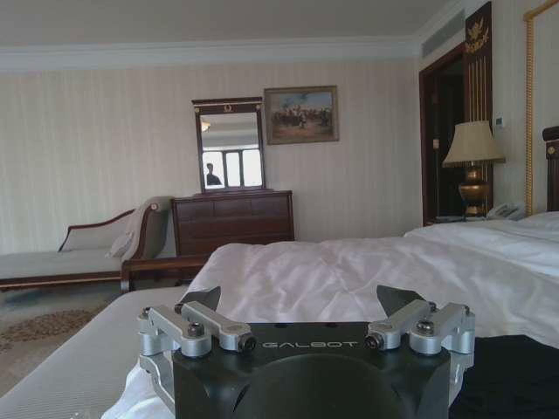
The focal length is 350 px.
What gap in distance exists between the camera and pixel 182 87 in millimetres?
3653

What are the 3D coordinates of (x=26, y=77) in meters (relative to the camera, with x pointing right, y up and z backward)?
(-2.602, 1.410, -3.503)

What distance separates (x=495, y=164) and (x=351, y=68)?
73.33 inches

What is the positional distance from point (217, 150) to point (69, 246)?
6.000ft

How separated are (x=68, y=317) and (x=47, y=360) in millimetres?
1902

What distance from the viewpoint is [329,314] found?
827 mm

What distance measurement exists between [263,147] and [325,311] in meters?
3.079

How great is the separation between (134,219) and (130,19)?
5.763 feet

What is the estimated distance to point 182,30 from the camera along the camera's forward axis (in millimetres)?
3267

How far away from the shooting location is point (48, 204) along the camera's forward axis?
3.627m

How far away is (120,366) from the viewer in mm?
983

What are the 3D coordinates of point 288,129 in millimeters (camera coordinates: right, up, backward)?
(87, 934, -3784)

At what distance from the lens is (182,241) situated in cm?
331.6

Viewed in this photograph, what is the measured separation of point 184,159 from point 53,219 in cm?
152.8

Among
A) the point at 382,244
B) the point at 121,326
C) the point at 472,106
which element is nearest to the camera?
the point at 121,326

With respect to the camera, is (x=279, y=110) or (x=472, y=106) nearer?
(x=472, y=106)

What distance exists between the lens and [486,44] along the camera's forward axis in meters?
2.715

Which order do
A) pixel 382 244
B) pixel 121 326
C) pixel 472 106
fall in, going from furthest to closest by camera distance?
pixel 472 106 → pixel 382 244 → pixel 121 326

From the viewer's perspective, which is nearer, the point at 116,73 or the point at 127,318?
the point at 127,318

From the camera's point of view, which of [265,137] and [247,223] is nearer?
[247,223]

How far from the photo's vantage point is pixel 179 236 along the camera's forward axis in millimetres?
3312

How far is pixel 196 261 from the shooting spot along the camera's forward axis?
6.111ft

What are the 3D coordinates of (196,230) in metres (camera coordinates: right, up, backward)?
(-0.814, -0.148, -3.315)
